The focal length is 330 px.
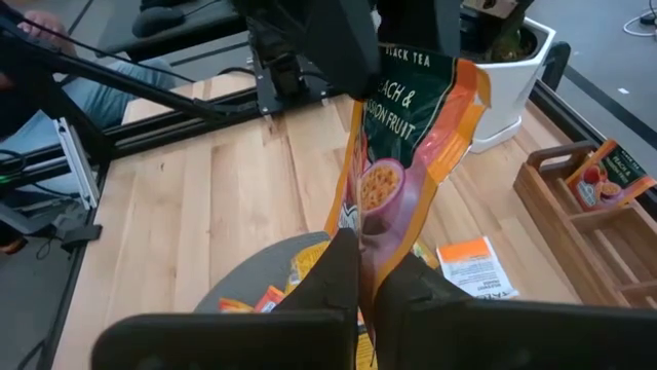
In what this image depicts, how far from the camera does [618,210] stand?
339mm

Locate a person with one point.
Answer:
(48, 25)

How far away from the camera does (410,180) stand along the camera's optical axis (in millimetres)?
83

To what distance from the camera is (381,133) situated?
0.095 metres

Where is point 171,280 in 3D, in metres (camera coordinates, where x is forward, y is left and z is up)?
(0.434, 0.201, -0.121)

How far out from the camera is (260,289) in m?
0.401

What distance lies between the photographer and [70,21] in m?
3.084

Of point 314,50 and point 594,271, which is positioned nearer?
point 314,50

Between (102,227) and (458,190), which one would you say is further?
(102,227)

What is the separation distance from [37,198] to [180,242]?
41.01 inches

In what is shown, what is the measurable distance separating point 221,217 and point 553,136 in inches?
19.28

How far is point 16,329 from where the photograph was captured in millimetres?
1300

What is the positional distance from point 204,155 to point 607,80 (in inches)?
78.01

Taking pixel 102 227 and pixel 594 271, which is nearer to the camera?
pixel 594 271

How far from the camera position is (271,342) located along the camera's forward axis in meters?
0.035

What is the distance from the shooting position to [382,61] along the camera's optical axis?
0.304 feet

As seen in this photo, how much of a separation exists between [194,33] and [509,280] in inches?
31.01

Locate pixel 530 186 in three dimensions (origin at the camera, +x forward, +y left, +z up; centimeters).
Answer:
(39.1, -24.2, 0.1)
